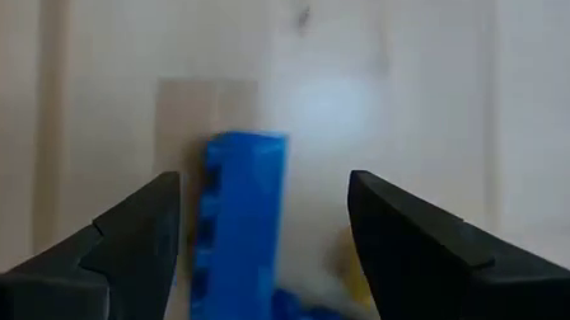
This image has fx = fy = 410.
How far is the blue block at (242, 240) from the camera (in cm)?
12.7
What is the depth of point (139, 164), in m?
0.152
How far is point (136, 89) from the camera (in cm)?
15.3
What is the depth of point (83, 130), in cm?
15.2
